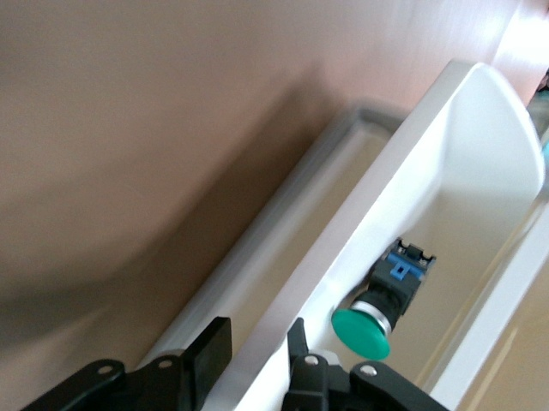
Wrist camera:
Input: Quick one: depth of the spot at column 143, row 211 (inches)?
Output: about 6.6in
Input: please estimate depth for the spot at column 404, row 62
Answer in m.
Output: about 0.298m
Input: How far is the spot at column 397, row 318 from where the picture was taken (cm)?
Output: about 21.5cm
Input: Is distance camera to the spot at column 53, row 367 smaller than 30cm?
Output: yep
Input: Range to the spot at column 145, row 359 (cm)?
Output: about 22.4cm
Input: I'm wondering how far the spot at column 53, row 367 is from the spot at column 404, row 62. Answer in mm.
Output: about 341mm
